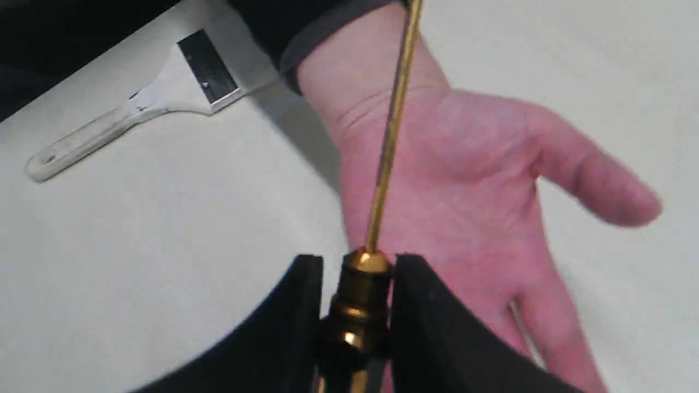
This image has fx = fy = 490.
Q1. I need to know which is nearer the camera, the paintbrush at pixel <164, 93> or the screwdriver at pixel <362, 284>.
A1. screwdriver

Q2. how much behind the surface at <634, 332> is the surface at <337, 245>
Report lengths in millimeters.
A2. 62

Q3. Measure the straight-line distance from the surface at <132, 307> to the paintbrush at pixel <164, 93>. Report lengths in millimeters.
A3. 193

